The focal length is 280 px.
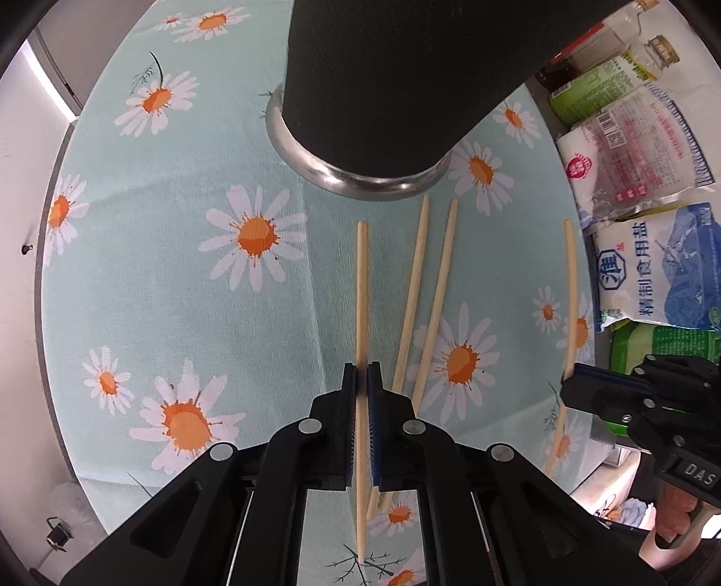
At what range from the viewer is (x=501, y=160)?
0.607ft

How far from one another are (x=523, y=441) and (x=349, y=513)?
5.36 inches

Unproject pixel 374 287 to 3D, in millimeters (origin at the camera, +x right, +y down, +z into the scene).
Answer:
(7, -3, 147)

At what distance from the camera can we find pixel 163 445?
0.107m

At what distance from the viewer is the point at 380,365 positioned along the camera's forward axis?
0.144m

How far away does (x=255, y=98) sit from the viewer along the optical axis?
139mm

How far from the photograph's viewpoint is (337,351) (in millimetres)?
139

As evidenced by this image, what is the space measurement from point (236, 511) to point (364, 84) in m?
0.138

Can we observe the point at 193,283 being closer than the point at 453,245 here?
Yes

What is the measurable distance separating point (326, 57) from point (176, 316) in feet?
0.426

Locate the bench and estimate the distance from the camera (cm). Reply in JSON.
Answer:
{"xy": [178, 186], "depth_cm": 12.3}

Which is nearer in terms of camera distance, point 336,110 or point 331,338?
point 336,110

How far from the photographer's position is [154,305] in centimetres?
11.5

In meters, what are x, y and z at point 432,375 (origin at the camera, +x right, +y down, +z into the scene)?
(0.040, 0.046, 0.151)

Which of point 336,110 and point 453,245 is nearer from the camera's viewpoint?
point 336,110

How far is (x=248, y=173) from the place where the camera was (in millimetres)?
135

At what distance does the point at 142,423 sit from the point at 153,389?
2.2 cm

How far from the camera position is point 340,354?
13.9cm
